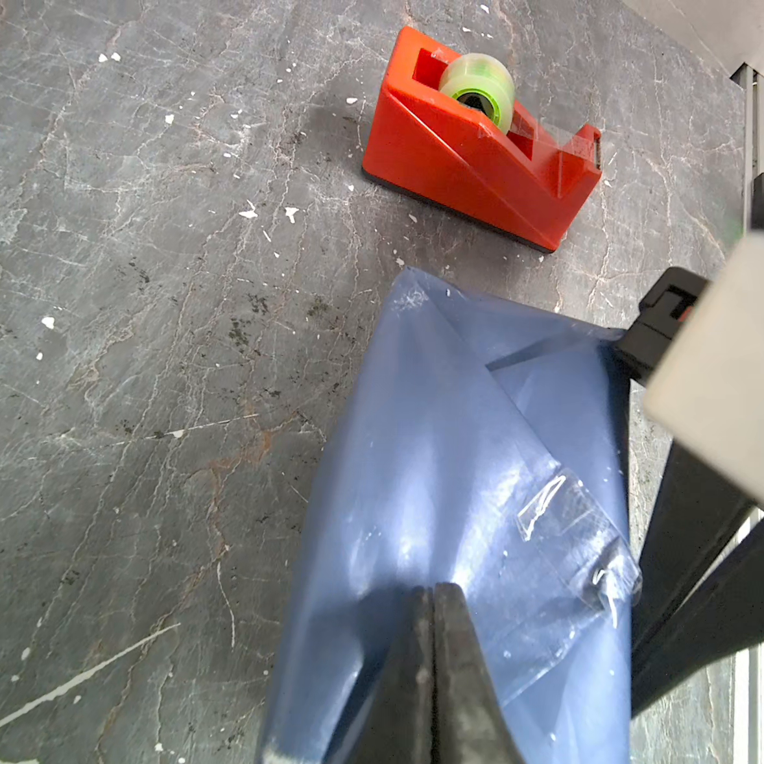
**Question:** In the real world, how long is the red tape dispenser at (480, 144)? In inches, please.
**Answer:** ~5.6 in.

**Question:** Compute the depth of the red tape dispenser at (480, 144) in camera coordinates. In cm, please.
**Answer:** ~26.6 cm.

